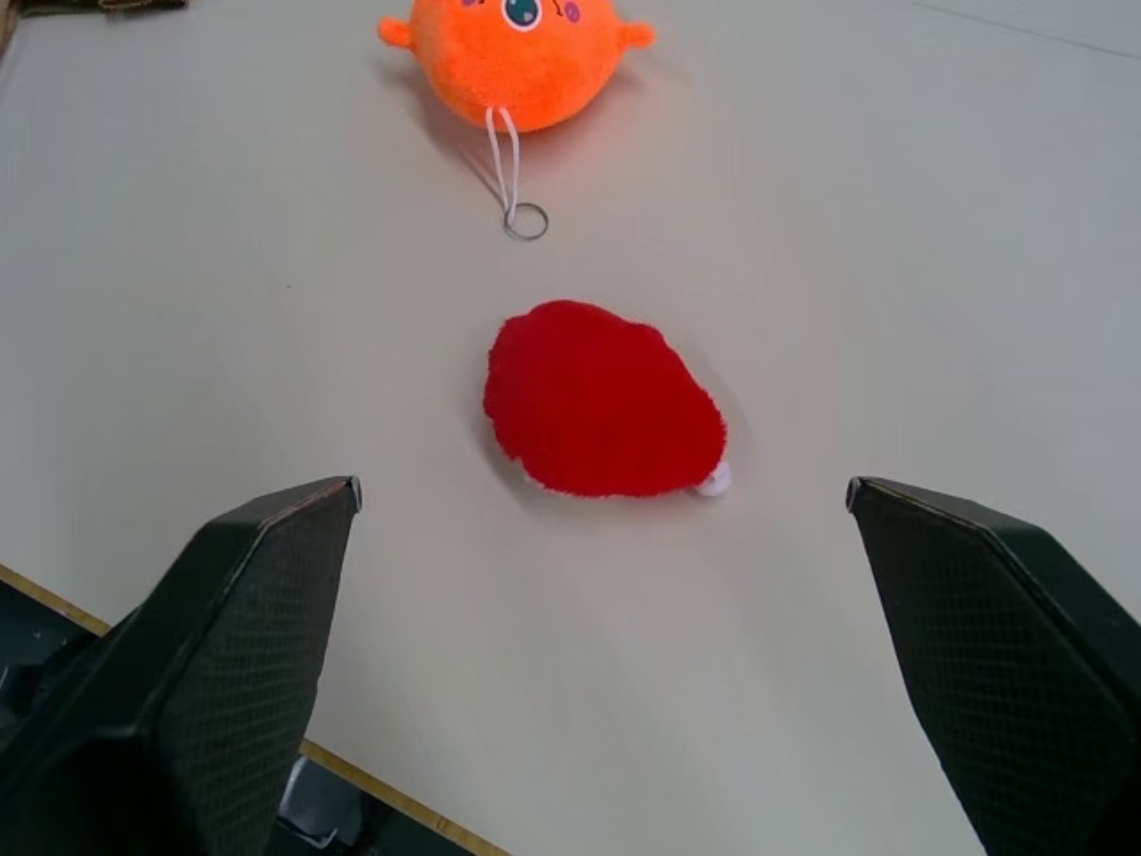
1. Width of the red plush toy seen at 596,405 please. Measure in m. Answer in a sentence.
A grasp on the red plush toy seen at 596,405 requires a jaw opening of about 0.082 m.
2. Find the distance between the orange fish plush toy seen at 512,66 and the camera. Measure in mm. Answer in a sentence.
Relative to the camera, the orange fish plush toy seen at 512,66 sits at a depth of 290 mm.
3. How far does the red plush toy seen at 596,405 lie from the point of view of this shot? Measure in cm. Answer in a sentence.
Along the camera's viewing axis, the red plush toy seen at 596,405 is 24.1 cm out.
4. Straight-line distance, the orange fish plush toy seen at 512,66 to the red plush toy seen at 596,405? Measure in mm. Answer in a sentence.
As the crow flies, the orange fish plush toy seen at 512,66 to the red plush toy seen at 596,405 is 154 mm.
